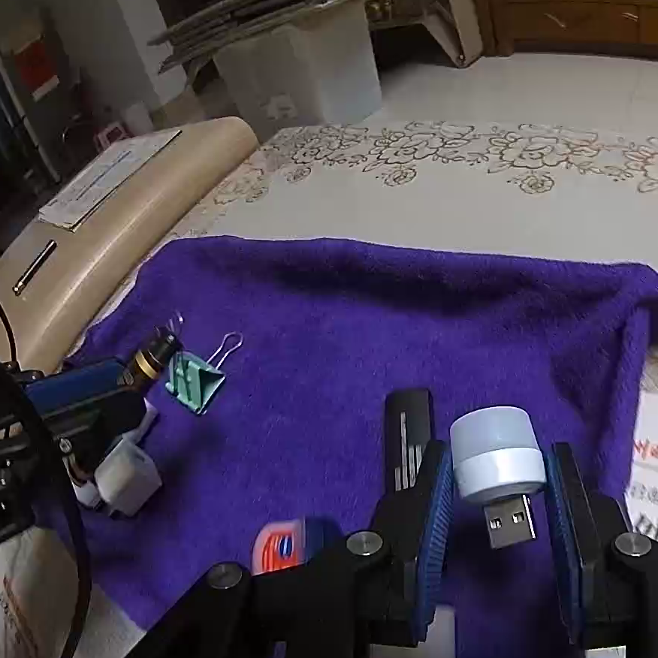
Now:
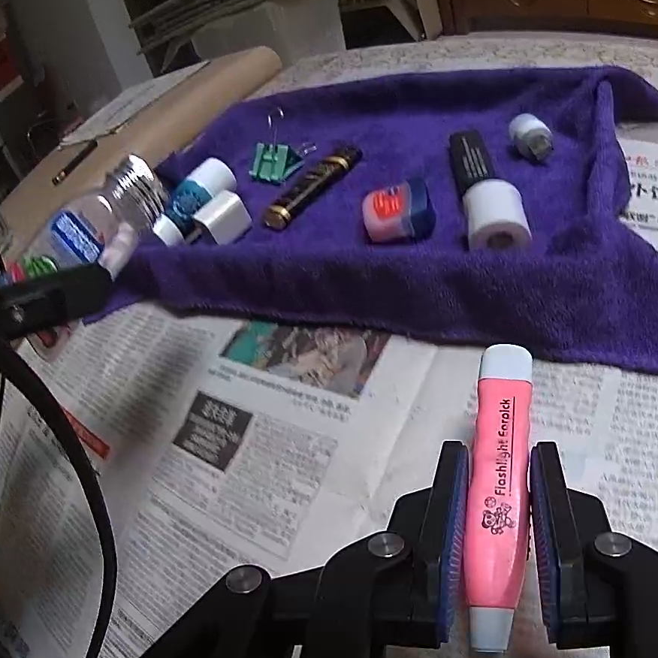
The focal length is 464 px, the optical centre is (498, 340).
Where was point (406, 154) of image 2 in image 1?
[335, 404]
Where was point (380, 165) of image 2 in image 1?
[301, 421]
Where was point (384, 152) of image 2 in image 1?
[310, 389]
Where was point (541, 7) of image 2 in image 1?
[589, 29]
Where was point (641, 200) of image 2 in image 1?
hidden
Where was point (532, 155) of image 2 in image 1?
hidden
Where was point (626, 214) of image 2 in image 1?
hidden
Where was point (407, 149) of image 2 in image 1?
[337, 396]
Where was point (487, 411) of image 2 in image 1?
out of view
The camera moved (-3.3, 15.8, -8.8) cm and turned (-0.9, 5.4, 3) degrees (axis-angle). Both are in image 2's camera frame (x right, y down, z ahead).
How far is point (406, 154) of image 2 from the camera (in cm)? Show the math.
Match in image 1: (335, 404)
Lens distortion: too large to triangulate
Depth by eye ≈ 29.0 cm
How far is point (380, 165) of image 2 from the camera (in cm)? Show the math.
Match in image 1: (301, 421)
Lens distortion: too large to triangulate
Depth by eye ≈ 28.5 cm
